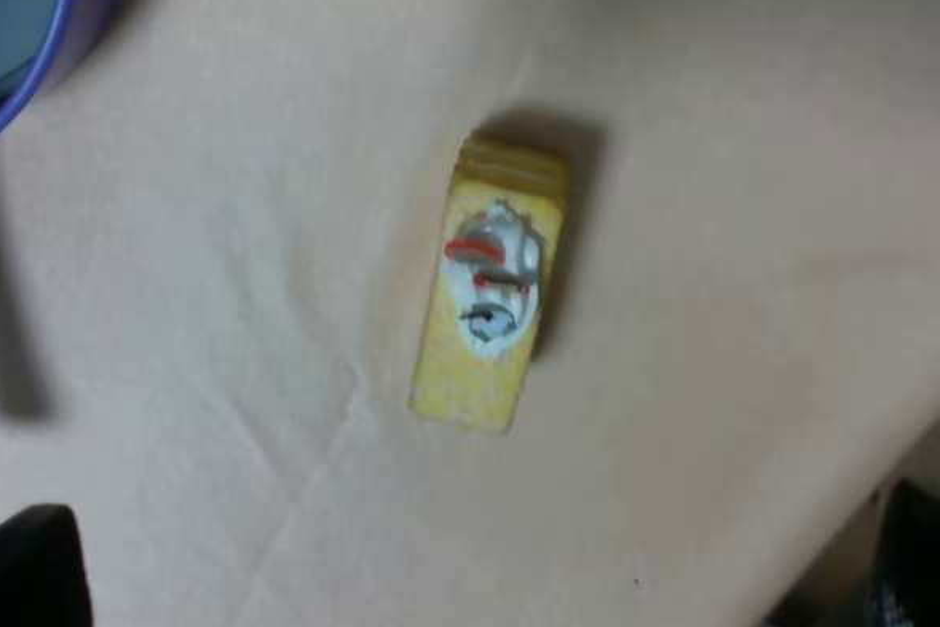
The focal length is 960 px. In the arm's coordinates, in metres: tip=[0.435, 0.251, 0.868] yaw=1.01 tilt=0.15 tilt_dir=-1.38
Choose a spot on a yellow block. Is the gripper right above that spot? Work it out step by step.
Yellow block: pixel (463, 388)
Where the gripper would land: (498, 254)
Offset right in the image ≈ -0.008 m
Offset up in the image ≈ -0.038 m
Image right, in the arm's axes = (cos(yaw), sin(yaw)) = (cos(1.01), sin(1.01)) = (0.532, 0.847)
Image up, in the arm's axes = (-sin(yaw), cos(yaw)) = (-0.847, 0.532)
Move = offset right × image right + offset up × image up = -0.008 × (0.532, 0.847) + (-0.038) × (-0.847, 0.532) = (0.028, -0.027) m
Target = tip + move = (0.435, 0.251) + (0.028, -0.027) = (0.463, 0.224) m
Length of the move = √(0.028² + (-0.027)²) = 0.039 m
Lined up (within 0.02 m)? 0.039 ≥ 0.02, so no
